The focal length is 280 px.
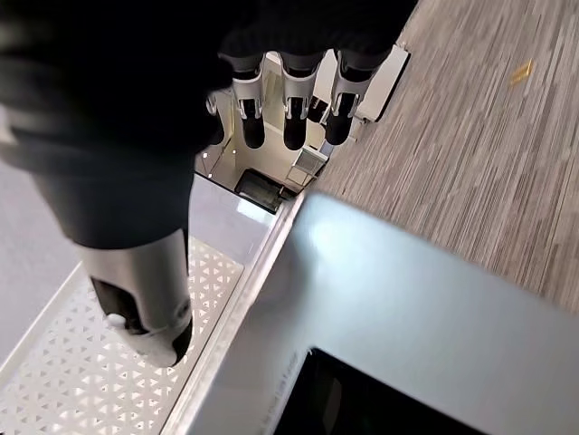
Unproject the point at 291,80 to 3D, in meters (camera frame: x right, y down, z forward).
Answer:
(0.010, -0.088, 0.168)

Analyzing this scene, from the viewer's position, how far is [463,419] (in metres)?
0.13

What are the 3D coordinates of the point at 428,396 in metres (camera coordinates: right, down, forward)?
(0.068, 0.073, 0.128)

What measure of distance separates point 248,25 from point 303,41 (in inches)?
0.52

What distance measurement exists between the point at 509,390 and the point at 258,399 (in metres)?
0.12

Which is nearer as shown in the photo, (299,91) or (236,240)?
(299,91)

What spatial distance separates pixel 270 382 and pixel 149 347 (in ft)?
0.19

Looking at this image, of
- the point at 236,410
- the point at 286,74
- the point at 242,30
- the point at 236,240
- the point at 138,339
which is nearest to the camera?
the point at 242,30

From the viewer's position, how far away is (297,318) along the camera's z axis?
132mm

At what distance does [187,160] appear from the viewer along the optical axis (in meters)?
0.06

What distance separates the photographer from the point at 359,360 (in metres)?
0.13

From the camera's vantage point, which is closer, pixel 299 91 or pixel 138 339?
pixel 138 339

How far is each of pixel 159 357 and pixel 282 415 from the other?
0.06 meters

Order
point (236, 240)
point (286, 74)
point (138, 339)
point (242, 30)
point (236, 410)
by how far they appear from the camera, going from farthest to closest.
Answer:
point (236, 240)
point (286, 74)
point (236, 410)
point (138, 339)
point (242, 30)

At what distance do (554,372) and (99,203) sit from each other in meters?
0.20

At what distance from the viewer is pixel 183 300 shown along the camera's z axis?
3.56 inches

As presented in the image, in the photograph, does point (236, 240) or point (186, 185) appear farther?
point (236, 240)

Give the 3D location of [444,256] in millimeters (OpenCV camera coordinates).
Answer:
(88, 13, 149)

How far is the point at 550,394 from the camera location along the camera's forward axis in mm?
136

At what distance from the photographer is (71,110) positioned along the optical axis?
46 mm

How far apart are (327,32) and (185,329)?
0.10 m

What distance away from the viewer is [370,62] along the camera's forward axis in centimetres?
11.2

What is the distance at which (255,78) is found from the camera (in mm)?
137
